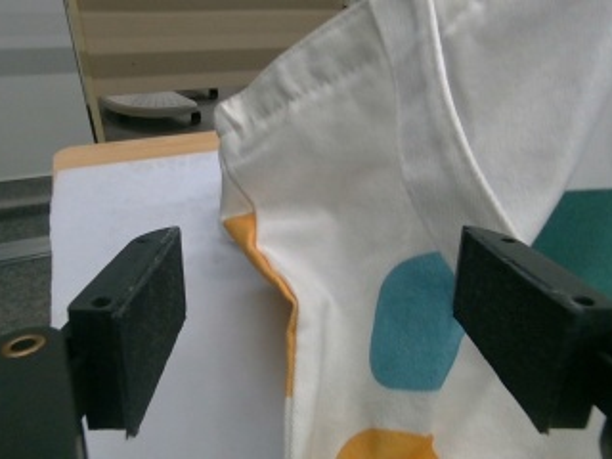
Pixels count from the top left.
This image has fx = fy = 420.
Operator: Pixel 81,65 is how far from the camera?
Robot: Maybe 124.0 centimeters.
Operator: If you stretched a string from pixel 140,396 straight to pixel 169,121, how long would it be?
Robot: Just about 201.4 centimeters.
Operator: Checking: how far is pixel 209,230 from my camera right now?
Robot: Around 35.4 centimeters.
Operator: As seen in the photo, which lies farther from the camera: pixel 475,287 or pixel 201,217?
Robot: It would be pixel 201,217.
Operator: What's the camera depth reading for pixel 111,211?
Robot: Approximately 36.1 centimeters.
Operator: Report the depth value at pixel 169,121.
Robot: I'd say 191.4 centimeters.
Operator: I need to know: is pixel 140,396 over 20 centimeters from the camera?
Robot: No.
